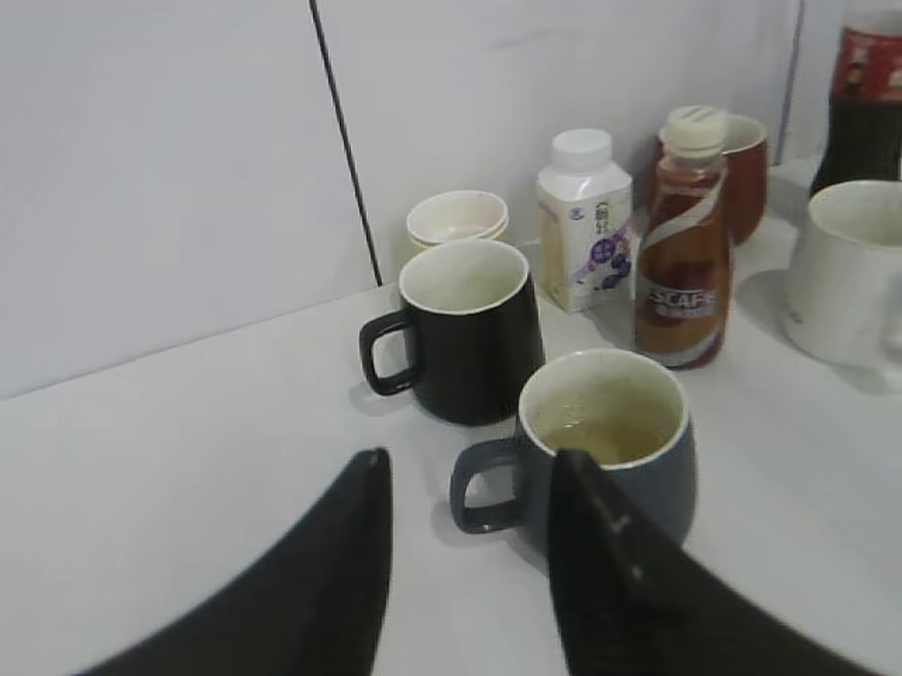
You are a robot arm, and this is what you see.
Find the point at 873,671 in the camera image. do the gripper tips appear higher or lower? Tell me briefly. The gripper tips are higher in the camera image.
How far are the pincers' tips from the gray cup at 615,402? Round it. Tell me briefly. The fingertips are 25 cm from the gray cup at 615,402.
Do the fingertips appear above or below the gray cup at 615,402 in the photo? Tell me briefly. In the photo, the fingertips are below the gray cup at 615,402.
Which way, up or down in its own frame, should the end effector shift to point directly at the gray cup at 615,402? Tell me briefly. It's down in the gripper's frame.
